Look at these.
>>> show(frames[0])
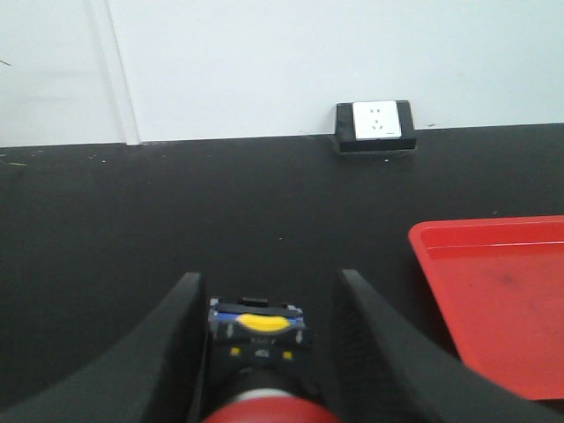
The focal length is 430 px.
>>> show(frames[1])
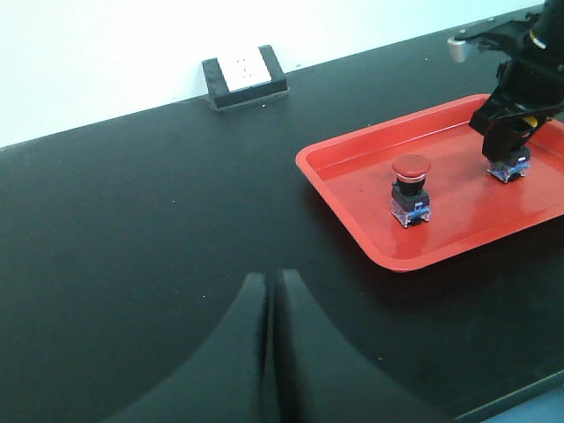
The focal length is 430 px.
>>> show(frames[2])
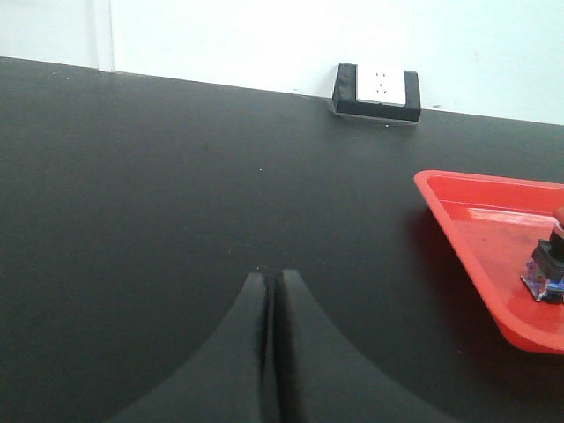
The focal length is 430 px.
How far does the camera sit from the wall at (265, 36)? approx. 79.6 centimetres
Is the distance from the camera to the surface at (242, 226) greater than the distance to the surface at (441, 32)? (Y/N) N
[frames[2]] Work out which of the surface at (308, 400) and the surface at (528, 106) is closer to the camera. the surface at (308, 400)
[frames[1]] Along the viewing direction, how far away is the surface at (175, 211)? approx. 58.4 centimetres
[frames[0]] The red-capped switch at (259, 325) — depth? approx. 11.4 centimetres
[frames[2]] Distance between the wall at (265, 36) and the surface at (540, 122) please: approx. 55.5 centimetres
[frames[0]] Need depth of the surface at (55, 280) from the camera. approx. 58.3 centimetres
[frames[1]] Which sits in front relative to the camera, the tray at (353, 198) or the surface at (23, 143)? the tray at (353, 198)
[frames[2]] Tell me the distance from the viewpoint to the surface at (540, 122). approx. 85.6 centimetres
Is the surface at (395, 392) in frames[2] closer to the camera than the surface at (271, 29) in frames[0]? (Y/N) Y
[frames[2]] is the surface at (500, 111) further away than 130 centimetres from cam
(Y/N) N
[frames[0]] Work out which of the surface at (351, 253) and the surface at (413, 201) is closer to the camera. the surface at (351, 253)
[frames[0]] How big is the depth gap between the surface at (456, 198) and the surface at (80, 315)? approx. 17.4 centimetres
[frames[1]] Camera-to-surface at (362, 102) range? approx. 76.7 centimetres
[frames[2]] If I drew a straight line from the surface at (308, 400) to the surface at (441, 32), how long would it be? approx. 84.0 centimetres
